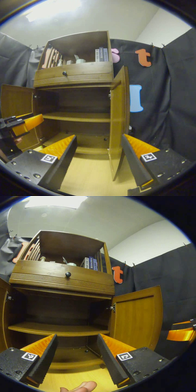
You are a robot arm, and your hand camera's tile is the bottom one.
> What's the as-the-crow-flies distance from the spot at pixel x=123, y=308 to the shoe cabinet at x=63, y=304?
457 mm.
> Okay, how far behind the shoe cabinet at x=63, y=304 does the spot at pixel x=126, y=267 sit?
553 mm.
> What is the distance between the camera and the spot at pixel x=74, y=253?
723 mm.
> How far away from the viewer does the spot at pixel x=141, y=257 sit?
1143 mm.
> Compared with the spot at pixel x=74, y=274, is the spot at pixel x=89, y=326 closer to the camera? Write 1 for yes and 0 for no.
0
